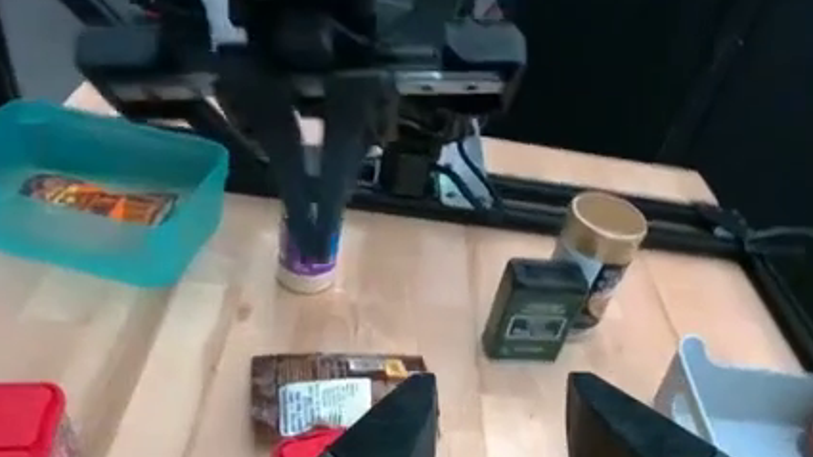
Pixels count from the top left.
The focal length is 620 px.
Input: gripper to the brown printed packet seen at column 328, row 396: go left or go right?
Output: left
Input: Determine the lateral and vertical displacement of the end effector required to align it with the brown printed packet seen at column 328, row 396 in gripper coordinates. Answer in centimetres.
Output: left by 8.8, down by 15.4
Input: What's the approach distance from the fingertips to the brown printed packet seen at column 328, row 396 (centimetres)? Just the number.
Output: 26.3
